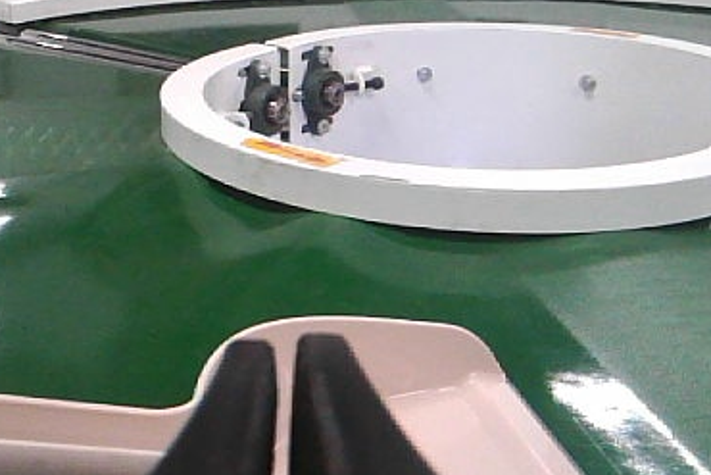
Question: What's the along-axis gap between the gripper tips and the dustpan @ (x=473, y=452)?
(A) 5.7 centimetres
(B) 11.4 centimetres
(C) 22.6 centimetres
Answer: C

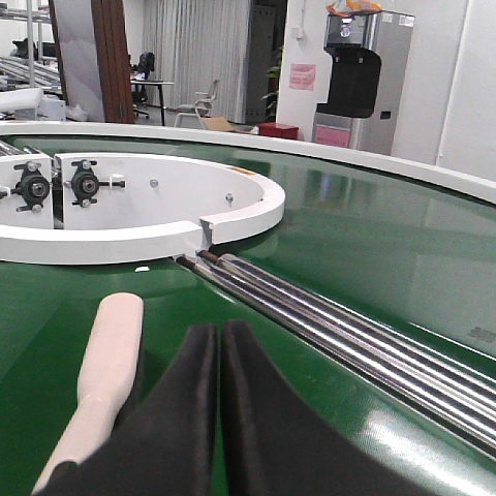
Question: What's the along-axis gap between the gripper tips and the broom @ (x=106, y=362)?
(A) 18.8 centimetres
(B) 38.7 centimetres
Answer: A

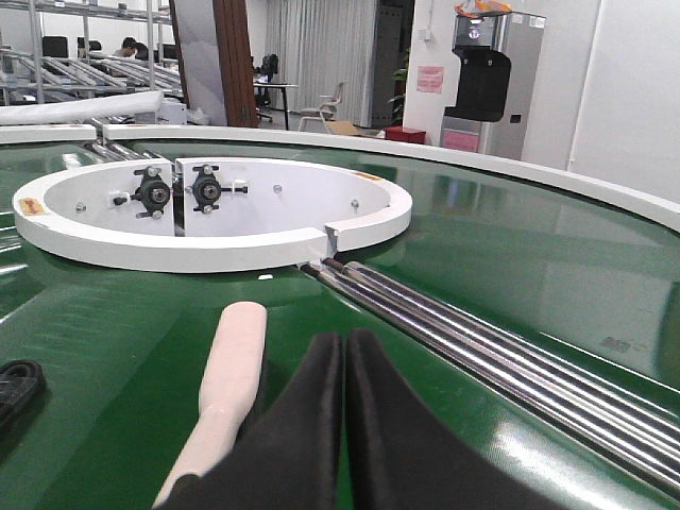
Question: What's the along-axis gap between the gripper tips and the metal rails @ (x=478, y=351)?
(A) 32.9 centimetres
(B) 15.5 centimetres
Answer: A

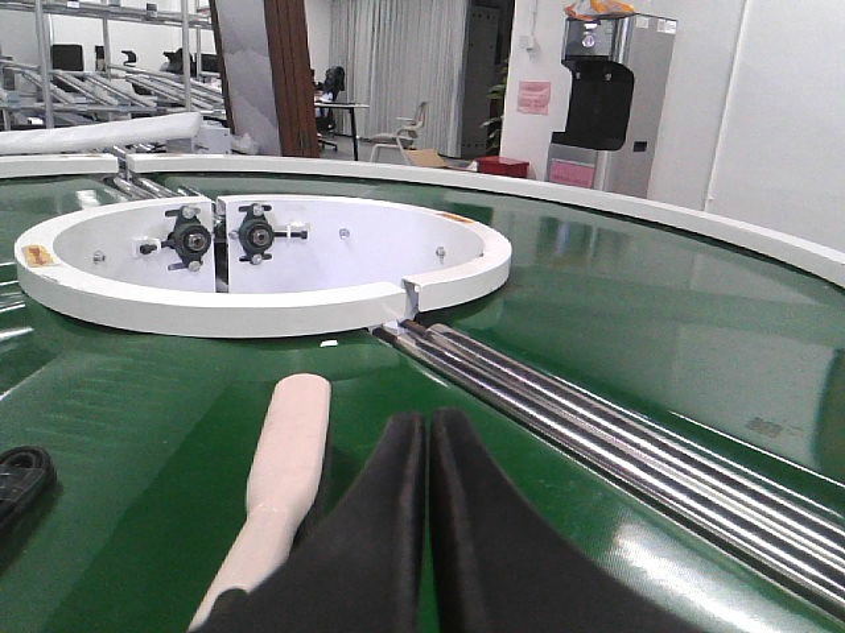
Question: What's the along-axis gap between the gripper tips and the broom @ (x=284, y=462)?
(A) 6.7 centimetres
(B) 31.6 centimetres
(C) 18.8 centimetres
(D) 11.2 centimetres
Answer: C

